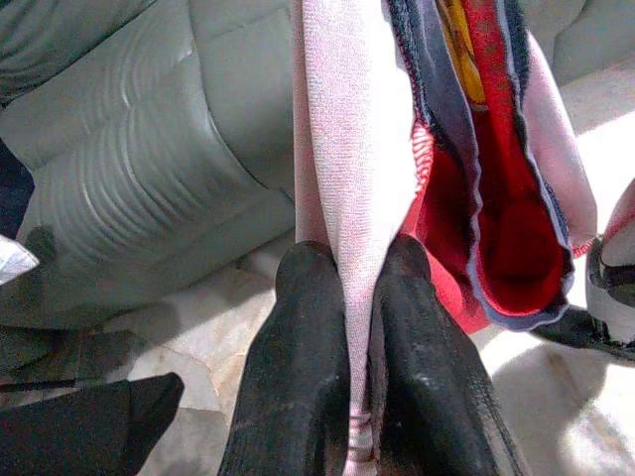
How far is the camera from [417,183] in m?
0.095

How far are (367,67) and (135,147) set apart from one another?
24.45 inches

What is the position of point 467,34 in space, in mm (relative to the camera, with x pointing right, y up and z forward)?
(44, 60, 119)

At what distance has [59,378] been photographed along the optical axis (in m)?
1.028

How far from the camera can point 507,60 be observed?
0.120 meters

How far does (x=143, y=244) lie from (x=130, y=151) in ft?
0.505

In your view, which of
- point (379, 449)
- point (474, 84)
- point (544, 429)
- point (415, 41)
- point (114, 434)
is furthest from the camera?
point (544, 429)

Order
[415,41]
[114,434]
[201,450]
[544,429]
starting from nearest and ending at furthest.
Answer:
[415,41] → [114,434] → [544,429] → [201,450]

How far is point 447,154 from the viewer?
12.6cm

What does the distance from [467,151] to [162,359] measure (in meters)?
0.968

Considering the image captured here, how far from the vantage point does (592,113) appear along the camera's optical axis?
0.817 metres

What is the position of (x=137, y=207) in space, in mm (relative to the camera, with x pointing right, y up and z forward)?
(-281, 45, 619)

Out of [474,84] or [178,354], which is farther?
[178,354]

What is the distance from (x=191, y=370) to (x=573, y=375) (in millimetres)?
746

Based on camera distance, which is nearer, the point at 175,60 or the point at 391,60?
the point at 391,60

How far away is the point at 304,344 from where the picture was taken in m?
0.061

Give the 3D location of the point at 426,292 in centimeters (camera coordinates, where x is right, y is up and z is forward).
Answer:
(1.8, -0.9, 6.9)

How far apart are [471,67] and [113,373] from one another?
3.569 ft

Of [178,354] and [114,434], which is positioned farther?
[178,354]

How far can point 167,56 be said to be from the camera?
0.724 m

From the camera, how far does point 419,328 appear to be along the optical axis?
0.063m

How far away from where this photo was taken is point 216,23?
0.714 meters
